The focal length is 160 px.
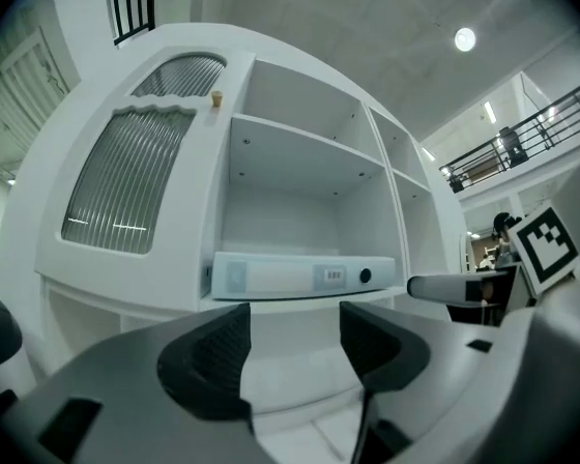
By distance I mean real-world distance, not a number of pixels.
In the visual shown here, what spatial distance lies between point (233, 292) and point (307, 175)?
0.361m

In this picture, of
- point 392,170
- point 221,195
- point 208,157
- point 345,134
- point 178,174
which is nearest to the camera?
point 178,174

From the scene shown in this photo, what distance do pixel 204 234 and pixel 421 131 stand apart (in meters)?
5.611

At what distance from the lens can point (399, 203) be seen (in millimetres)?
348

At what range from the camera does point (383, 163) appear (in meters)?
0.367

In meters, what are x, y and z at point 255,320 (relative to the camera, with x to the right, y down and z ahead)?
(-0.097, 0.247, 0.401)

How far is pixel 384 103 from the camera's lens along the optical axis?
2.917 m

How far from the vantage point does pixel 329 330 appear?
46.9 centimetres

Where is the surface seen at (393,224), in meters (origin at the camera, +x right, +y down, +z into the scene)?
(0.250, -0.017, 0.338)

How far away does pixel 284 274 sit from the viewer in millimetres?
207

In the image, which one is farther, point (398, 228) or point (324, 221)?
point (324, 221)

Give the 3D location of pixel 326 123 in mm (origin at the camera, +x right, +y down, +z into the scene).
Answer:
(150, -447, 555)

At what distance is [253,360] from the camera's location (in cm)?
37.2

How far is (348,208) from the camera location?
0.508 m

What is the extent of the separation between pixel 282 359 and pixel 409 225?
0.669 metres

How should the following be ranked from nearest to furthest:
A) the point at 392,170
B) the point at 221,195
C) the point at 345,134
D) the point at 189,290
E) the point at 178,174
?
1. the point at 189,290
2. the point at 178,174
3. the point at 221,195
4. the point at 392,170
5. the point at 345,134

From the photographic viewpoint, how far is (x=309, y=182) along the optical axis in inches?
18.38

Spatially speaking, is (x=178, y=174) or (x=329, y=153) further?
(x=329, y=153)

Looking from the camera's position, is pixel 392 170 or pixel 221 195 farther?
pixel 392 170

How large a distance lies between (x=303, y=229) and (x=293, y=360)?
0.422m

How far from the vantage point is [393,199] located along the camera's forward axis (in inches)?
13.44

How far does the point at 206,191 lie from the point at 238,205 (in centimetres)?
27.5

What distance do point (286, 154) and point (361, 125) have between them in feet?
1.090
